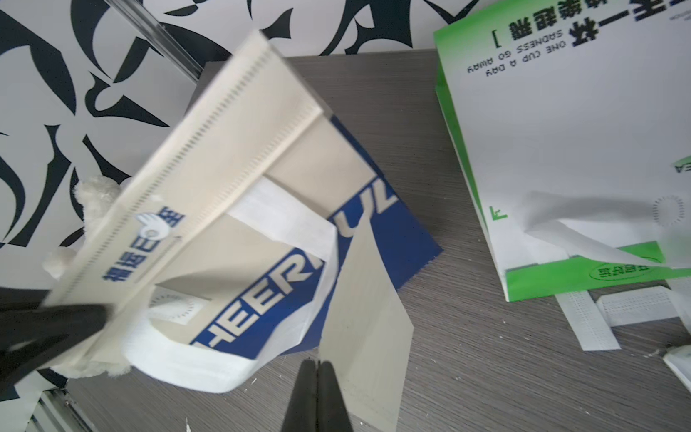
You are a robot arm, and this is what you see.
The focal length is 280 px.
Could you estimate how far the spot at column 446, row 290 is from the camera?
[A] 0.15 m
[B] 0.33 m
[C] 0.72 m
[B] 0.33 m
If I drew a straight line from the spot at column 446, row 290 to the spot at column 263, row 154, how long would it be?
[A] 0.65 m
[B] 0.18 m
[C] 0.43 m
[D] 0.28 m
[D] 0.28 m
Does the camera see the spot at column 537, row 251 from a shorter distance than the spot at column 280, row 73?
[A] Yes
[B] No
[B] No
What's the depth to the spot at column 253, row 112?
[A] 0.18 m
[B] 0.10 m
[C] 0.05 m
[B] 0.10 m
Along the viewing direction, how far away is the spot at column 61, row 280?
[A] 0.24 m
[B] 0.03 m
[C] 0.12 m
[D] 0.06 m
[C] 0.12 m
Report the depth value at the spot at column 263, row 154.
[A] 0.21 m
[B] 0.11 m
[B] 0.11 m
